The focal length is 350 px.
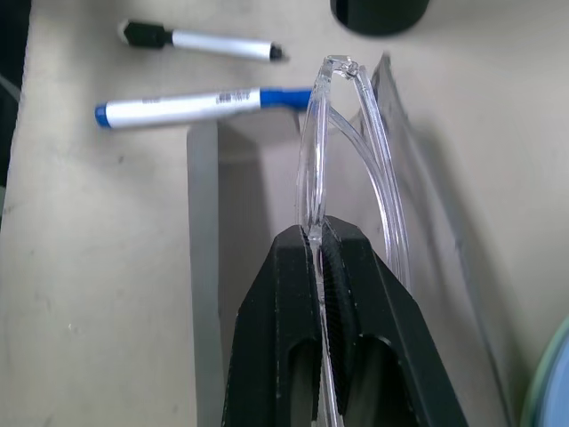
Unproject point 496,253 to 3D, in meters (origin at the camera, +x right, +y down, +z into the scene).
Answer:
(0.097, 0.018, 0.155)

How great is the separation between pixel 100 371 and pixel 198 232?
0.248ft

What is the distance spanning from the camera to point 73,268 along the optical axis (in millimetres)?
176

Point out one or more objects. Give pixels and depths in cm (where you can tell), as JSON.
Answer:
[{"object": "case", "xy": [240, 258]}, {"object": "cup", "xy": [380, 13], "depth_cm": 19.5}]

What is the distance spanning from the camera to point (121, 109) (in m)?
0.199

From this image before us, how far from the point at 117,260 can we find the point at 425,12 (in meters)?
0.227

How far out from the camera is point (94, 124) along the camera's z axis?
0.681ft

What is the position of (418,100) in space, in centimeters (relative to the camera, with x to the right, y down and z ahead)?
(7.5, -6.1, 18.8)

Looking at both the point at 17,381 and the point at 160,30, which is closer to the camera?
the point at 17,381

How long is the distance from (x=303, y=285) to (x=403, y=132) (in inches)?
5.58

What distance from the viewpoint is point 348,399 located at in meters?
0.065

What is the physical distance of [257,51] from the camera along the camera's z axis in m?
0.211

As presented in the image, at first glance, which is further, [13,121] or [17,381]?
[13,121]

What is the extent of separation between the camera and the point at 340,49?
210 millimetres

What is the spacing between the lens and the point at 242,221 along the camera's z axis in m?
0.173

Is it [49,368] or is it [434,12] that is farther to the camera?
[434,12]

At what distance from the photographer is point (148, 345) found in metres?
0.157

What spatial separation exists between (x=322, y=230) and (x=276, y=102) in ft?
0.397
